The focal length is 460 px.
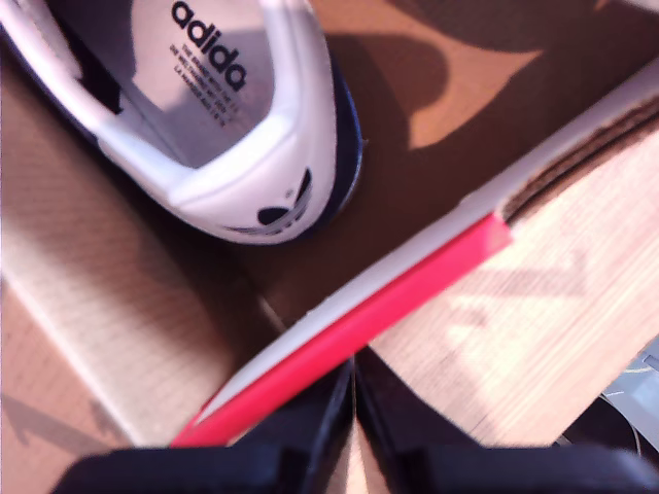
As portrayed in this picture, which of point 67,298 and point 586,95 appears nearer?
point 67,298

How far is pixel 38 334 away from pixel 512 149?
172 mm

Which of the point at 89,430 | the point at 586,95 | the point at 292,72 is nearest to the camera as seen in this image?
the point at 89,430

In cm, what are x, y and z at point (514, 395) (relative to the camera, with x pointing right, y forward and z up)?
(7.5, 20.3, -6.1)

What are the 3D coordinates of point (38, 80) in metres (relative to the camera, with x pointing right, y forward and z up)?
(-0.089, 0.137, 0.052)

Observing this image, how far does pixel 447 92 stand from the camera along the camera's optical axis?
7.45 inches

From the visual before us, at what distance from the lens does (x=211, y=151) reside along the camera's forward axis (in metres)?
0.189

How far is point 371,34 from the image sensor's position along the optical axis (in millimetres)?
188

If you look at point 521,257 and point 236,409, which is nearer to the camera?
point 236,409

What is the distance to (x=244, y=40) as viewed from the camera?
17.5 cm

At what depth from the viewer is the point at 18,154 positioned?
0.115m

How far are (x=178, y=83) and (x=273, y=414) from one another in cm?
14.4

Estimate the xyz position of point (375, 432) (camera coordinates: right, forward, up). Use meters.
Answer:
(0.007, 0.092, -0.035)

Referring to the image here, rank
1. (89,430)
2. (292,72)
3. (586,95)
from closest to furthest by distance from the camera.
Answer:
(89,430) → (292,72) → (586,95)

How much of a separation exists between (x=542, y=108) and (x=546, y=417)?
130 millimetres

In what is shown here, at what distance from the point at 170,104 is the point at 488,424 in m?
0.190

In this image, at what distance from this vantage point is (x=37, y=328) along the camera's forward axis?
87mm

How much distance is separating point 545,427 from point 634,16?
17.0 centimetres

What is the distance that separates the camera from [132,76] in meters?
0.185

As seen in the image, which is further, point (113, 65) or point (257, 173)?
point (113, 65)

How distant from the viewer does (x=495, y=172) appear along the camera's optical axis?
19.1 cm

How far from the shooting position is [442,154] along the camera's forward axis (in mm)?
193
